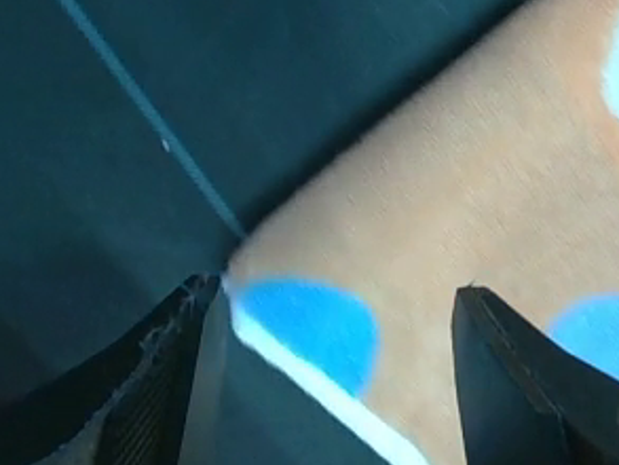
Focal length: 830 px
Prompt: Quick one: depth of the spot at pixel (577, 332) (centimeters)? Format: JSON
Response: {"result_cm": 22.6}

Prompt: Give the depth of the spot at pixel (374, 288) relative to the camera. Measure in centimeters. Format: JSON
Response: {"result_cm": 21.7}

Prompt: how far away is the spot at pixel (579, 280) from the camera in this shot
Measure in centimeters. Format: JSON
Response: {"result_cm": 22.2}

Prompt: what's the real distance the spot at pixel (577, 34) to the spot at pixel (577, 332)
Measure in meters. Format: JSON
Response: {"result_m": 0.083}

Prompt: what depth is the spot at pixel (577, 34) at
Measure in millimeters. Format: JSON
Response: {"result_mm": 191}

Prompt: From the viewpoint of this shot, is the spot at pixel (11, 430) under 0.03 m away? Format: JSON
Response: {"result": false}

